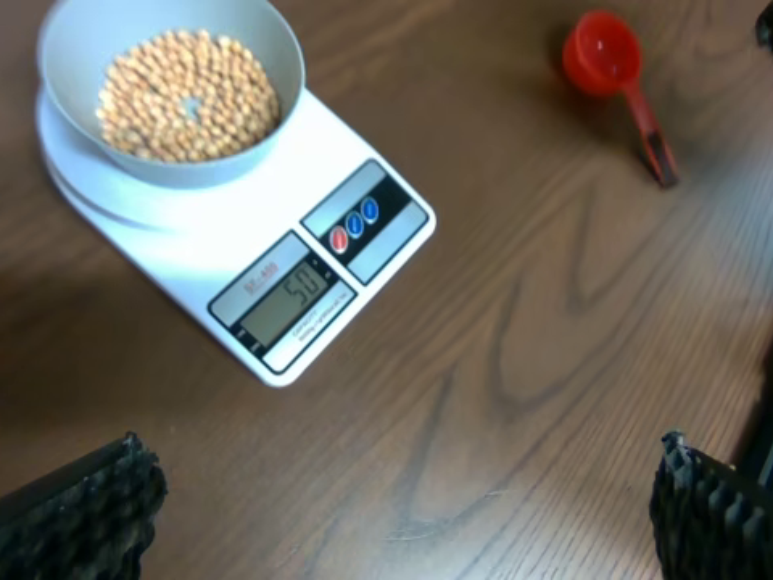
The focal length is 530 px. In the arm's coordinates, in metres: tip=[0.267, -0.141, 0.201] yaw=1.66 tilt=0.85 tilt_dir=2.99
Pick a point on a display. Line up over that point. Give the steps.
Display: at (295, 295)
Spot straight below the gripper: (310, 485)
Offset right in the picture ≈ -0.018 m
Offset up in the picture ≈ 0.101 m
Picture right, in the arm's axes = (cos(yaw), sin(yaw)) = (cos(1.66), sin(1.66)) = (-0.089, 0.996)
Picture up, in the arm's axes = (-sin(yaw), cos(yaw)) = (-0.996, -0.089)
Move = offset right * picture right + offset up * picture up = -0.018 * (-0.089, 0.996) + 0.101 * (-0.996, -0.089) = (-0.099, -0.027) m
New position = tip + move = (0.267, -0.141) + (-0.099, -0.027) = (0.168, -0.168) m
Length of the move = sqrt((-0.099)^2 + (-0.027)^2) = 0.103 m
Lined up before the move (within 0.02 m)? 0.103 >= 0.02, so no
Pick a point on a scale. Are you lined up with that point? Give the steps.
Scale: at (272, 248)
Spot straight below the gripper: (310, 485)
Offset right in the picture ≈ -0.033 m
Offset up in the picture ≈ 0.126 m
Picture right, in the arm's axes = (cos(yaw), sin(yaw)) = (cos(1.66), sin(1.66)) = (-0.089, 0.996)
Picture up, in the arm's axes = (-sin(yaw), cos(yaw)) = (-0.996, -0.089)
Move = offset right * picture right + offset up * picture up = -0.033 * (-0.089, 0.996) + 0.126 * (-0.996, -0.089) = (-0.123, -0.044) m
New position = tip + move = (0.267, -0.141) + (-0.123, -0.044) = (0.144, -0.185) m
Length of the move = sqrt((-0.123)^2 + (-0.044)^2) = 0.131 m
Lined up (within 0.02 m)? 0.131 >= 0.02, so no
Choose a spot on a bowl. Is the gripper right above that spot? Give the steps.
Bowl: at (94, 29)
Spot straight below the gripper: (310, 485)
Offset right in the picture ≈ -0.130 m
Offset up in the picture ≈ 0.210 m
Picture right, in the arm's axes = (cos(yaw), sin(yaw)) = (cos(1.66), sin(1.66)) = (-0.089, 0.996)
Picture up, in the arm's axes = (-sin(yaw), cos(yaw)) = (-0.996, -0.089)
Move = offset right * picture right + offset up * picture up = -0.130 * (-0.089, 0.996) + 0.210 * (-0.996, -0.089) = (-0.198, -0.148) m
New position = tip + move = (0.267, -0.141) + (-0.198, -0.148) = (0.069, -0.289) m
Length of the move = sqrt((-0.198)^2 + (-0.148)^2) = 0.247 m
Lined up (within 0.02 m)? 0.247 >= 0.02, so no
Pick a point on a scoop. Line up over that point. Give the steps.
Scoop: at (603, 47)
Spot straight below the gripper: (310, 485)
Offset right in the picture ≈ 0.211 m
Offset up in the picture ≈ 0.341 m
Picture right, in the arm's axes = (cos(yaw), sin(yaw)) = (cos(1.66), sin(1.66)) = (-0.089, 0.996)
Picture up, in the arm's axes = (-sin(yaw), cos(yaw)) = (-0.996, -0.089)
Move = offset right * picture right + offset up * picture up = 0.211 * (-0.089, 0.996) + 0.341 * (-0.996, -0.089) = (-0.358, 0.180) m
New position = tip + move = (0.267, -0.141) + (-0.358, 0.180) = (-0.091, 0.039) m
Length of the move = sqrt((-0.358)^2 + 0.180^2) = 0.401 m
Lined up before the move (within 0.02 m)? 0.401 >= 0.02, so no
